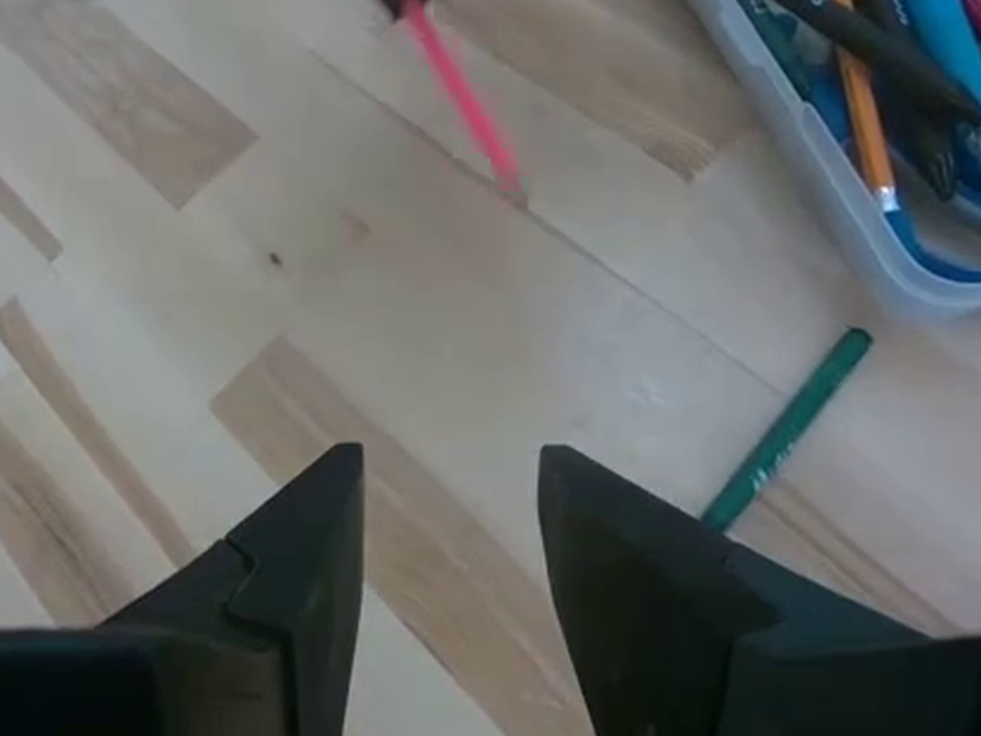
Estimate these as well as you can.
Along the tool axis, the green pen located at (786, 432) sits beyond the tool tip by 4.5 inches.
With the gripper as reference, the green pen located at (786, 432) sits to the right.
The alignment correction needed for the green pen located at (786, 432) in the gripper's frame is 4.5 inches to the right and 2.1 inches down.
